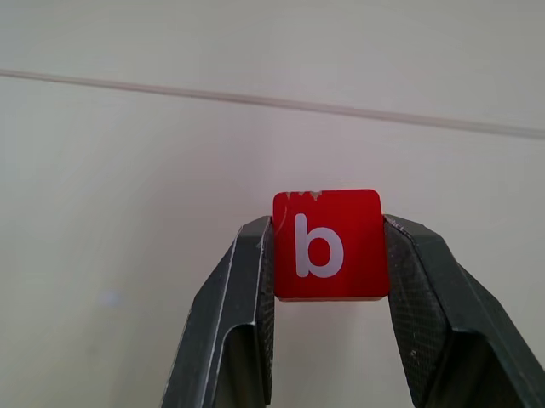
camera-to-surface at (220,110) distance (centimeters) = 15
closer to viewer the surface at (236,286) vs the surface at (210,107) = surface at (236,286)
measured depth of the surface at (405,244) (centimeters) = 8
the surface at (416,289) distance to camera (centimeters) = 7
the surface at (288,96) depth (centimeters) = 15
